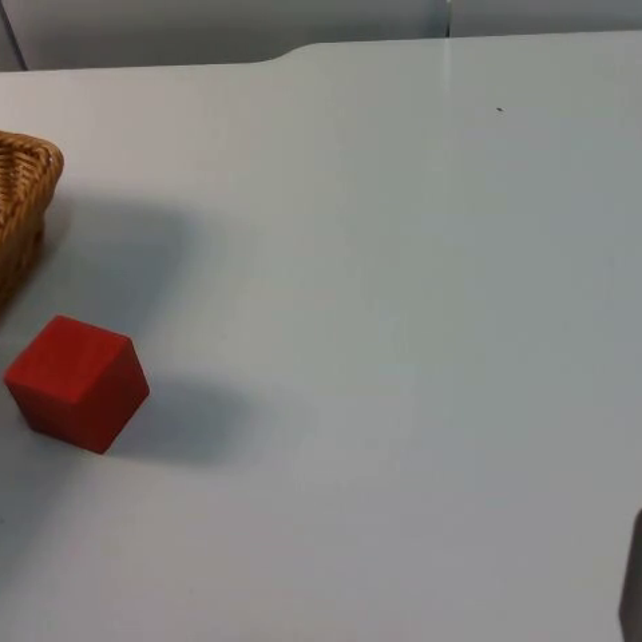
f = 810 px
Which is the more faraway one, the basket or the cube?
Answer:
The basket.
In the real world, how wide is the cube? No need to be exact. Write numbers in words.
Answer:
Seven centimetres.
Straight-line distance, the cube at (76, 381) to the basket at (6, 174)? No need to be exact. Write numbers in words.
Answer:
Twenty-three centimetres.
